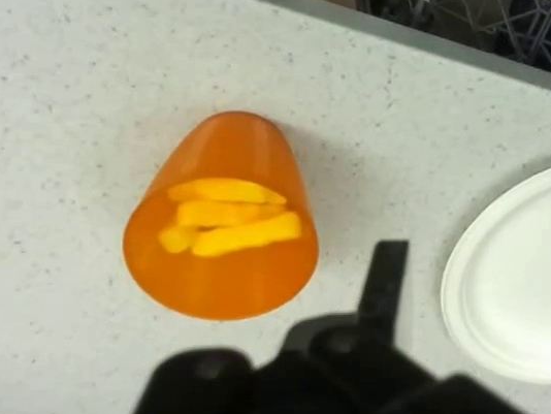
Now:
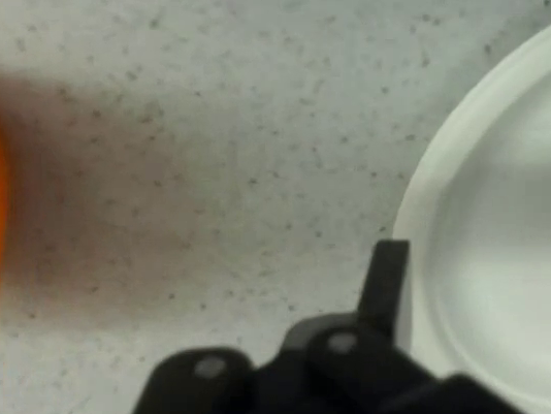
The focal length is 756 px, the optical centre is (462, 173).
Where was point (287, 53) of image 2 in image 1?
[431, 149]
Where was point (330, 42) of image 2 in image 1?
[452, 148]
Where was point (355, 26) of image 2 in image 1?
[466, 144]
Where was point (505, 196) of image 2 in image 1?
[510, 238]
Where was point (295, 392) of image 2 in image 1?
on the gripper
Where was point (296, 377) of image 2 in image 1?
on the gripper
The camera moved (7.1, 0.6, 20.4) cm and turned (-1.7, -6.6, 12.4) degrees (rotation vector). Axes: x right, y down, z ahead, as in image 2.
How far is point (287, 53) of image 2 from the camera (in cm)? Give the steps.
Match in image 1: (431, 149)
Lens distortion: small
With the camera's turn undone = (431, 149) rotated by (1.7, 6.6, -12.4) degrees = (511, 124)
Disparity in x = 511 - 287 = 224 px
Pixels from centre = 511 - 462 = 49 px
Depth = (focal length × move right - pixels from centre × move ahead) / disparity = (756 × 7.1 - 49 × 20.4) / 224 = (5367.6 - 999.6) / 224 = 4368 / 224 = 19.5 cm
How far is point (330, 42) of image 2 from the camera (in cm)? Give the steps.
Match in image 1: (452, 148)
Lens distortion: small
With the camera's turn undone = (452, 148) rotated by (1.7, 6.6, -12.4) degrees = (531, 119)
Disparity in x = 531 - 330 = 201 px
Pixels from centre = 531 - 462 = 69 px
Depth = (focal length × move right - pixels from centre × move ahead) / disparity = (756 × 7.1 - 69 × 20.4) / 201 = (5367.6 - 1407.6) / 201 = 3960 / 201 = 19.7 cm
